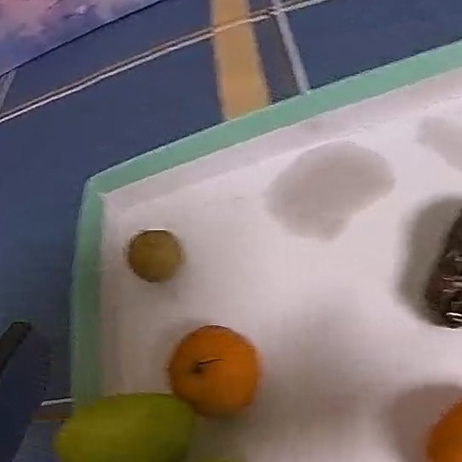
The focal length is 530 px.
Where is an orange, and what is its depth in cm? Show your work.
Position in the image: (214, 367)
Opposite edges: (181, 342), (251, 400)
Size in the image = √((251 − 181)² + (400 − 342)²) = 91 px
Actual size ≈ 3.4 cm
Depth = focal length × actual size / size in the image = 530 × 3.4 / 91 = 19.8 cm
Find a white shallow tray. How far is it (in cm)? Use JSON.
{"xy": [309, 212], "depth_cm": 23.9}
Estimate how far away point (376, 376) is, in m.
0.19
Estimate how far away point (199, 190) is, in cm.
26.7
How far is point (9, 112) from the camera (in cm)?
37.7
